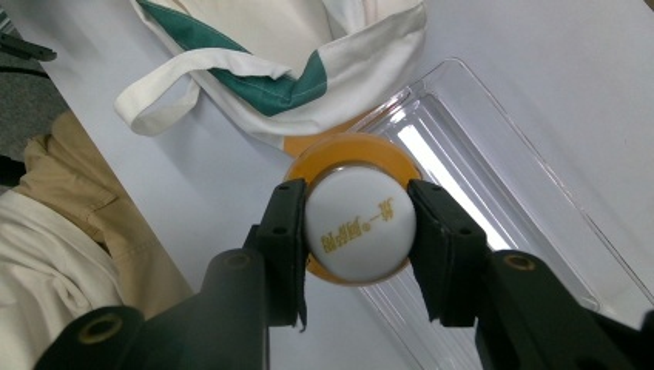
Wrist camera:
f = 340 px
How wide does the white cap measure? (Unit: metres) No need to be exact. Leave out the unit. 0.03
What's the distance from my viewpoint to the white cap? (Unit: metres) No need to be exact. Leave out the unit. 0.09
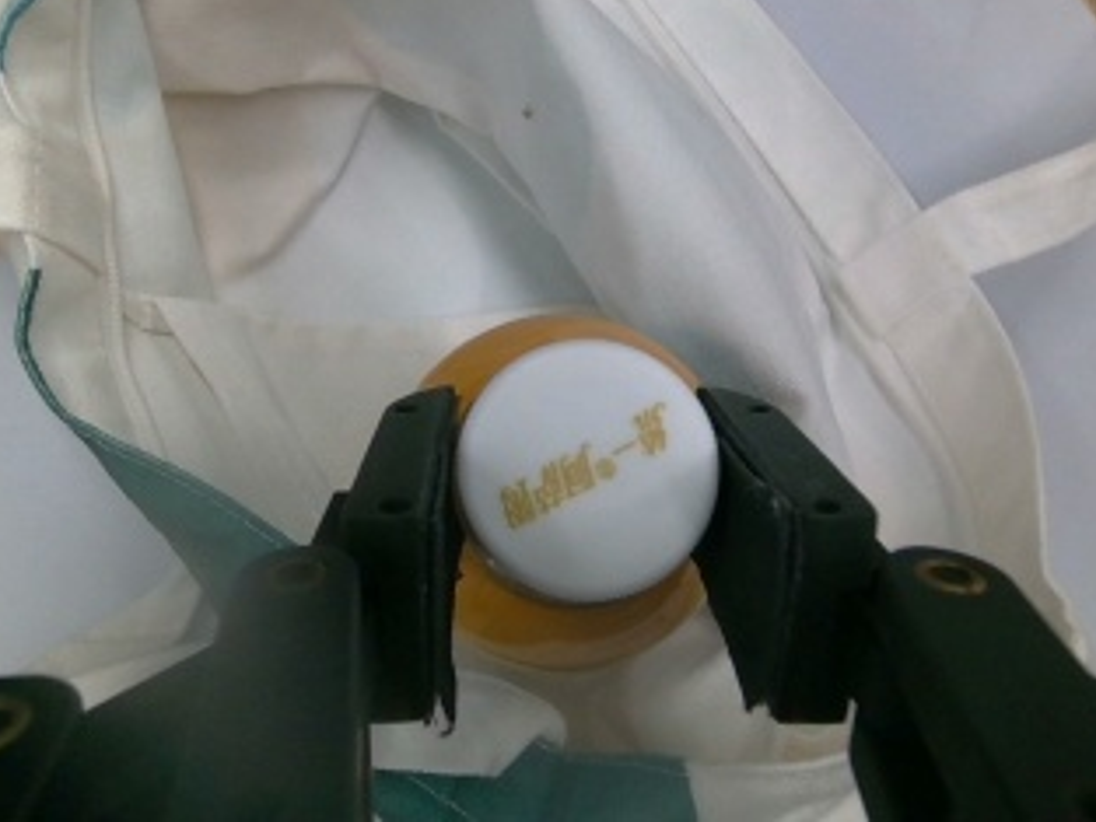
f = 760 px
What's the distance from my viewpoint to the white cap? (Unit: metres) No need to be exact. Leave out the unit. 0.09
